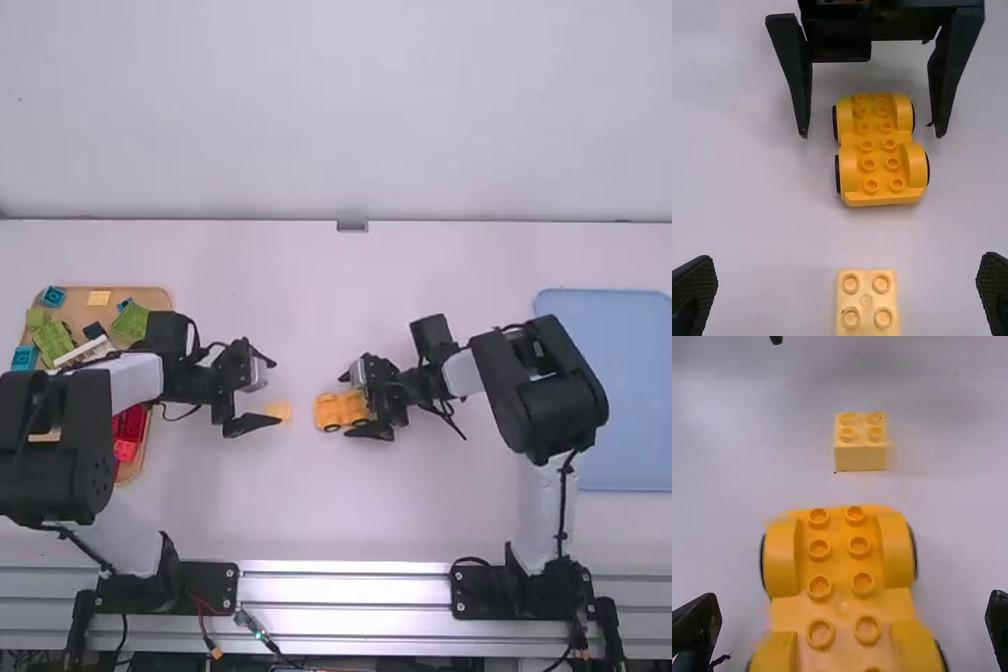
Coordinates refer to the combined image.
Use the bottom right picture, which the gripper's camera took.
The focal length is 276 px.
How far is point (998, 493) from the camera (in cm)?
15.7
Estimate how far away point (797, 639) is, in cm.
9.1
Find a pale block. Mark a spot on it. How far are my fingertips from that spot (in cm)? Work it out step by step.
Where the fingertips would meet: at (854, 608), depth: about 9.5 cm
Pale block: at (862, 442), depth: about 15.7 cm
Forward = object depth - fingertip depth = 15.7 - 9.5 = 6.2 cm
Right of the fingertips: about 0.5 cm
Down from the fingertips: about -7.2 cm
Distance = sqrt(forward^2 + right^2 + down^2) = sqrt(6.2^2 + 0.5^2 + (-7.2)^2) = 9.5 cm
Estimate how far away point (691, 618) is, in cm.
7.9
